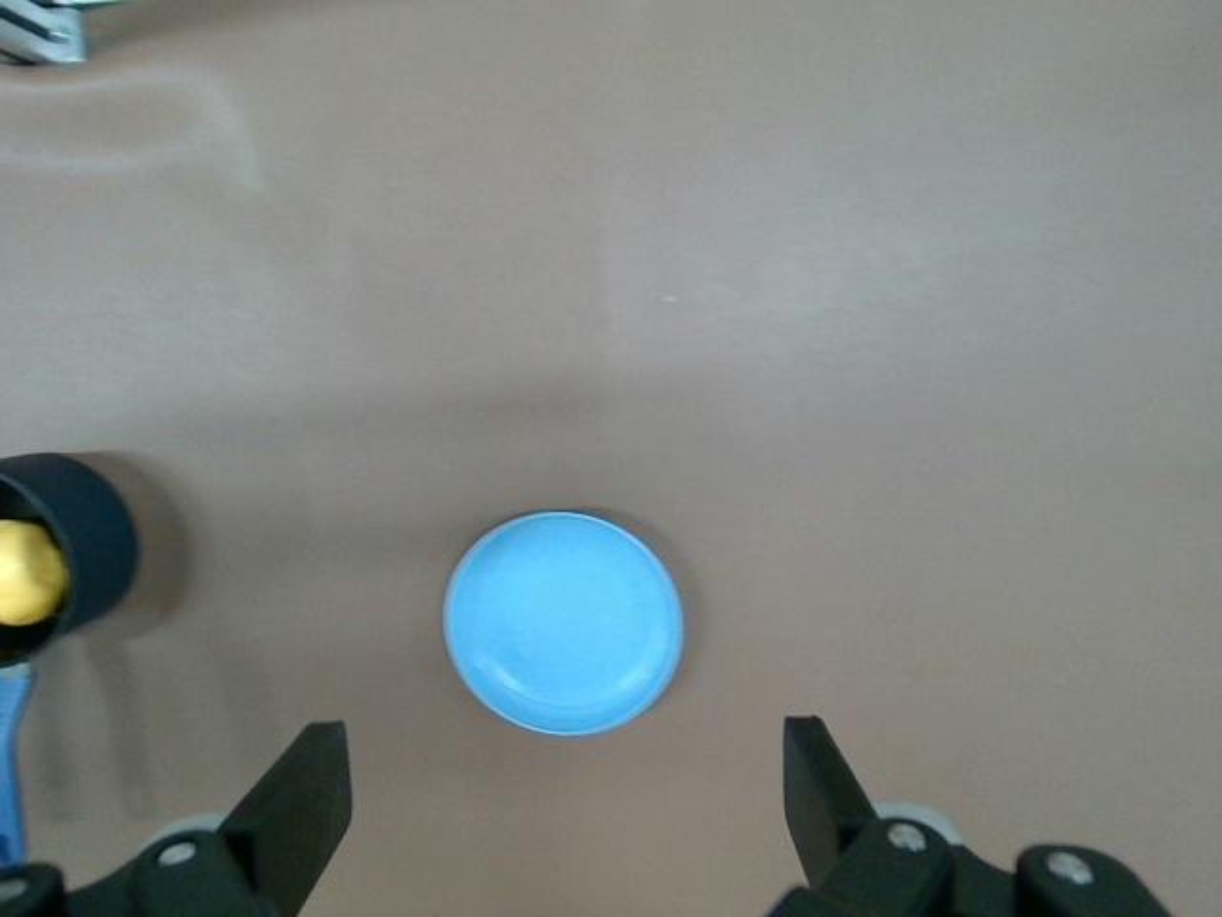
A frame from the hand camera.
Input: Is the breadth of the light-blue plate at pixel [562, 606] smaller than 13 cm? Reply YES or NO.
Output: NO
